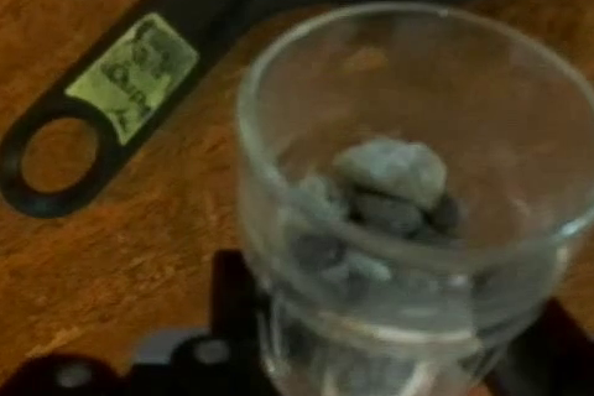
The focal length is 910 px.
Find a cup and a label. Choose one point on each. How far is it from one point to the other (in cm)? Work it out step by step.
Cup: at (402, 83), depth ≈ 14.9 cm
Label: at (133, 77), depth ≈ 18.4 cm
Offset across the image ≈ 4.7 cm
Depth offset = 18.4 - 14.9 = 3.5 cm
Straight-line distance = sqrt(offset across the image^2 + depth offset^2) = sqrt(4.7^2 + 3.5^2) = 5.9 cm
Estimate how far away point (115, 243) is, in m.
0.245
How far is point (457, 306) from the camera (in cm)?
12.6
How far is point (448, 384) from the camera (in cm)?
14.2
